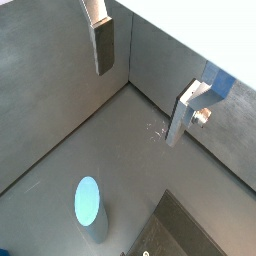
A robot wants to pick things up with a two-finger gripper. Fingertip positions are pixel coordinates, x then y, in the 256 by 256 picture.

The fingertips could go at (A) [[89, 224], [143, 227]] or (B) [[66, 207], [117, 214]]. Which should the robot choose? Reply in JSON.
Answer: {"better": "B", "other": "finger_hits_object"}

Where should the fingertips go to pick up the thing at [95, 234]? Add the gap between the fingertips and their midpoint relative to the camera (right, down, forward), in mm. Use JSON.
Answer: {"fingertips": [[72, 212], [111, 208]], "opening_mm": 50, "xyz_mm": [-43, 79, 204]}

